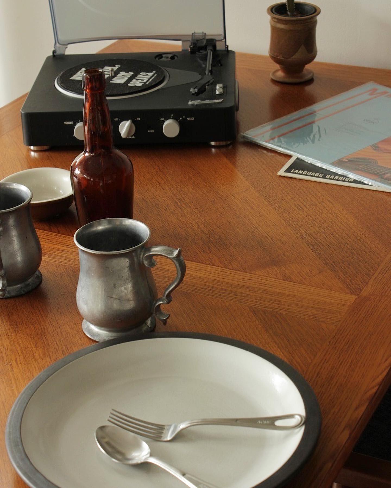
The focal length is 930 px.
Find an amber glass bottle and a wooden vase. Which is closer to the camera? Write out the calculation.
Amber glass bottle: at (100, 160), depth ≈ 116.7 cm
Wooden vase: at (293, 42), depth ≈ 166.5 cm
Depths: 116.7 < 166.5
Closer to the camera: amber glass bottle
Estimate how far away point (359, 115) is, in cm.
156.4
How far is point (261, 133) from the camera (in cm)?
151.0
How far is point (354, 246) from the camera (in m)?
1.229
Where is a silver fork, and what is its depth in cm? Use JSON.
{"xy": [176, 427], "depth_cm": 95.7}
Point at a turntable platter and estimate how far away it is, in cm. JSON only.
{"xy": [116, 77], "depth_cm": 154.2}
